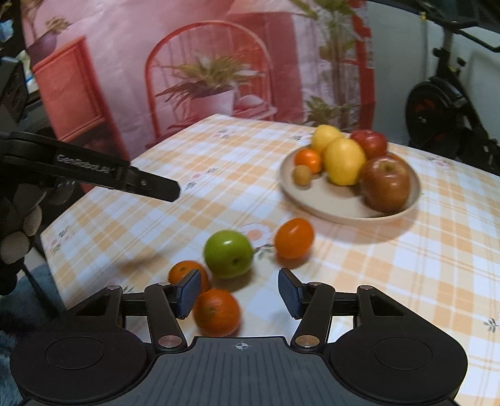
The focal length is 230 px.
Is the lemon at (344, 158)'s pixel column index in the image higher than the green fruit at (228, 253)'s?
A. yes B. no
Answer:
A. yes
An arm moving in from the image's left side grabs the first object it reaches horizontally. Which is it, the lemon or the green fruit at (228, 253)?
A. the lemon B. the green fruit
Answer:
B. the green fruit
